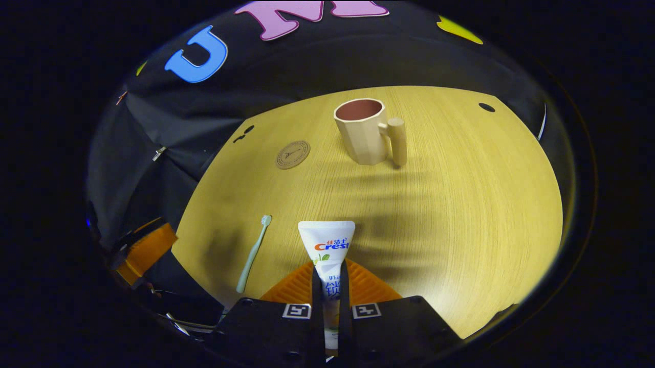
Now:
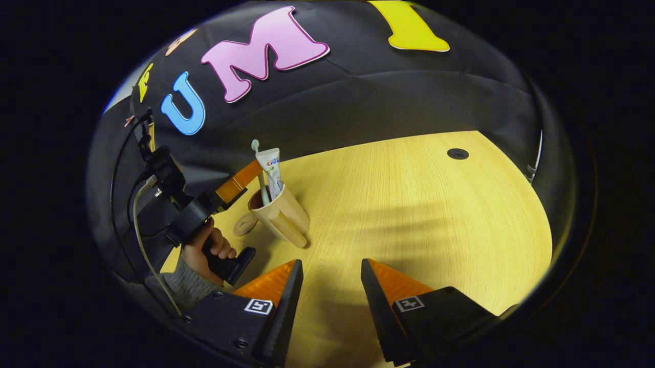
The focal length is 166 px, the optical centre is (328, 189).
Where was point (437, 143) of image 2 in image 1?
[468, 97]
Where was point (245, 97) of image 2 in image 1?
[288, 35]
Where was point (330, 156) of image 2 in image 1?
[372, 93]
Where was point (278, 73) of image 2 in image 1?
[333, 18]
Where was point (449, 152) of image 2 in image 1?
[480, 104]
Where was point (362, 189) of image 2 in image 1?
[424, 119]
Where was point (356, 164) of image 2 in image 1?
[406, 101]
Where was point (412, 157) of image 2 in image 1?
[452, 103]
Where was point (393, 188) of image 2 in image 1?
[449, 122]
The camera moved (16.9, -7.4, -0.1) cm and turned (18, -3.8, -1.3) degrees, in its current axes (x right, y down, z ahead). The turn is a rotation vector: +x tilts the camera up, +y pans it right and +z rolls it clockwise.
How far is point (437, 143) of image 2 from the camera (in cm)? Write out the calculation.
In image 1: (468, 97)
Lens distortion: too large to triangulate
Depth by eye: about 33.2 cm
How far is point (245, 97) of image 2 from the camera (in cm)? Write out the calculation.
In image 1: (288, 35)
Lens distortion: too large to triangulate
Depth by eye: about 38.3 cm
